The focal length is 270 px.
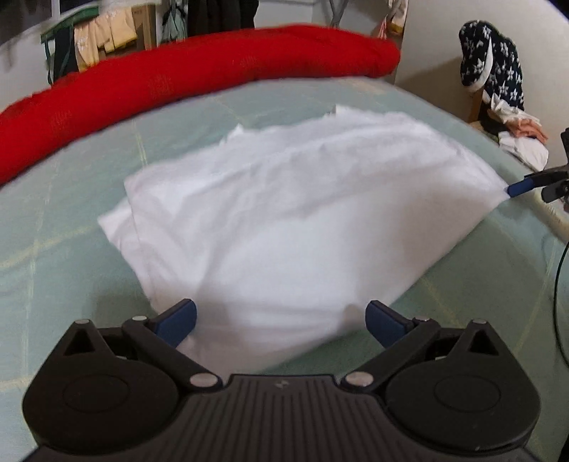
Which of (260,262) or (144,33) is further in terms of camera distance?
(144,33)

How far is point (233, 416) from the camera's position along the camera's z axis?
0.047m

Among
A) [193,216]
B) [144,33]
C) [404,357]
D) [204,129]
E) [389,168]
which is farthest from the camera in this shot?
[144,33]

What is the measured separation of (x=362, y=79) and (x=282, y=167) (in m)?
0.624

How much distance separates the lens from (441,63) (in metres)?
1.158

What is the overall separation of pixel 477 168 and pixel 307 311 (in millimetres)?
376

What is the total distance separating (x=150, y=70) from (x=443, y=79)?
1.633 m

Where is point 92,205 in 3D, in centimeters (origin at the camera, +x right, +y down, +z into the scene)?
(-19.9, -3.6, 22.5)

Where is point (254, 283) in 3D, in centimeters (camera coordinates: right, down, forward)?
(-1.8, 2.8, 17.0)

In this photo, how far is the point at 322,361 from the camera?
13.7 centimetres

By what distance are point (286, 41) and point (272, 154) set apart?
0.542 metres

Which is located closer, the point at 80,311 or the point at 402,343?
the point at 402,343

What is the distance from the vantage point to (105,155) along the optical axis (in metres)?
0.303

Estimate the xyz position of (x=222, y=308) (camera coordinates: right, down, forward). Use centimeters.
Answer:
(-3.7, 4.2, 15.5)

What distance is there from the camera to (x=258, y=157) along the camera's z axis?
275 millimetres

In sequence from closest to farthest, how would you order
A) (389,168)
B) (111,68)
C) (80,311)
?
(80,311)
(389,168)
(111,68)

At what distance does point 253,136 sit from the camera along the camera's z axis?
312mm

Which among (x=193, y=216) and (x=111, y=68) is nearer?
(x=193, y=216)

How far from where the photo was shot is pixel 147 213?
0.211m

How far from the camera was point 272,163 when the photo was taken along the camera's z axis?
26.8cm

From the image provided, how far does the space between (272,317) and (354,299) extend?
2.14 inches

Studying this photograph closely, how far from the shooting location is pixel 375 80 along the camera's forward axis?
697 mm

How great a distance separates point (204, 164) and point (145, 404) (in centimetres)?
25.1
